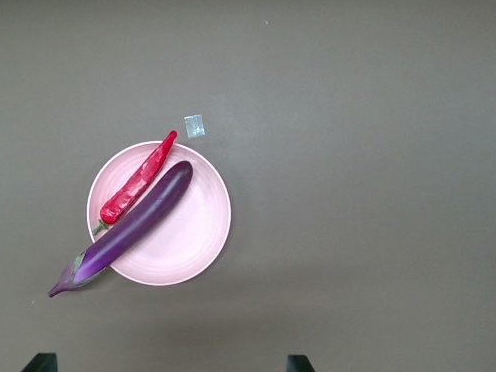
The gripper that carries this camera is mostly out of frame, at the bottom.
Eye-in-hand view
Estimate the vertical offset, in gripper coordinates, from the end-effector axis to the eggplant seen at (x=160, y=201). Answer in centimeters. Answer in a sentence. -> In the tool frame, the vertical correction needed to align with the eggplant seen at (x=160, y=201) is 5.2 cm up.
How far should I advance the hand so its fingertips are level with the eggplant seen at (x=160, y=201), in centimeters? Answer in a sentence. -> The approach-axis offset between the TCP and the eggplant seen at (x=160, y=201) is 34.4 cm.
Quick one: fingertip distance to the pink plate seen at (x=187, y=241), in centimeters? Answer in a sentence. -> Measured at the fingertips, my distance to the pink plate seen at (x=187, y=241) is 38.1 cm.
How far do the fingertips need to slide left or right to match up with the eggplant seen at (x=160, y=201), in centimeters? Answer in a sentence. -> Seen from the wrist camera, the eggplant seen at (x=160, y=201) is offset from the fingertips by 3.9 cm left.
